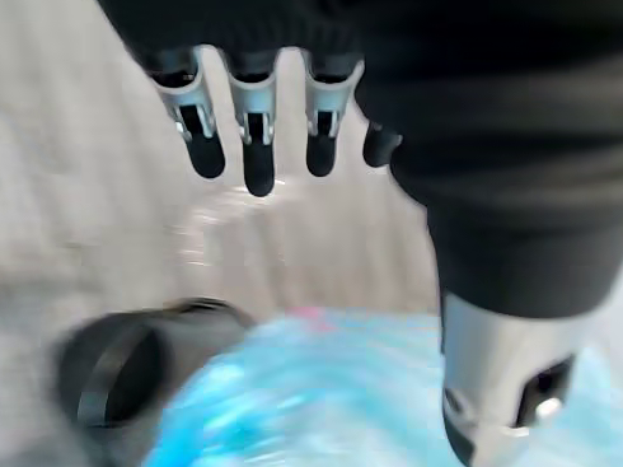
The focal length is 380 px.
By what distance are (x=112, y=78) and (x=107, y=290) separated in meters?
0.34

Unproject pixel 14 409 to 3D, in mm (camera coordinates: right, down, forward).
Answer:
(-383, 226, 468)

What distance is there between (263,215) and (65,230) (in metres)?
0.38

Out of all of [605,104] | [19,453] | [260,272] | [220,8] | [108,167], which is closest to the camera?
[605,104]

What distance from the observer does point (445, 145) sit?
0.05m

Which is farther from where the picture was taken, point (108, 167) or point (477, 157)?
point (108, 167)

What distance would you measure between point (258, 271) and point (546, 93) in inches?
30.52

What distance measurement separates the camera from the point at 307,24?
0.07 meters

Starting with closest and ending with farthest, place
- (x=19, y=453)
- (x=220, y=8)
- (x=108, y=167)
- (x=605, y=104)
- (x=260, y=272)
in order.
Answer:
1. (x=605, y=104)
2. (x=220, y=8)
3. (x=19, y=453)
4. (x=108, y=167)
5. (x=260, y=272)

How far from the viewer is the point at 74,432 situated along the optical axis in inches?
20.20

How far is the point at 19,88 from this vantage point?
529 mm

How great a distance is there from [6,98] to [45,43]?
4.16 inches

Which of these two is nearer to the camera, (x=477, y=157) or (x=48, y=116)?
(x=477, y=157)

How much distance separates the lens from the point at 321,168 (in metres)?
0.19

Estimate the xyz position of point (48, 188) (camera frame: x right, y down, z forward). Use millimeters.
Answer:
(-374, -63, 539)

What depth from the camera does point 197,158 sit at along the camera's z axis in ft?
0.55

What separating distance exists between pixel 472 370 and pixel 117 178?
0.65 m

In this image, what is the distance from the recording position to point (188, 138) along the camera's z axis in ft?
0.52

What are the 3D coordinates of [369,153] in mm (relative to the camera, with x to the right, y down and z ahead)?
(26, -35, 173)

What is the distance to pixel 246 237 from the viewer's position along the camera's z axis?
2.579 feet

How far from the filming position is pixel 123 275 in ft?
1.96

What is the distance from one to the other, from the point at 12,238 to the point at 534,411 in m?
0.61
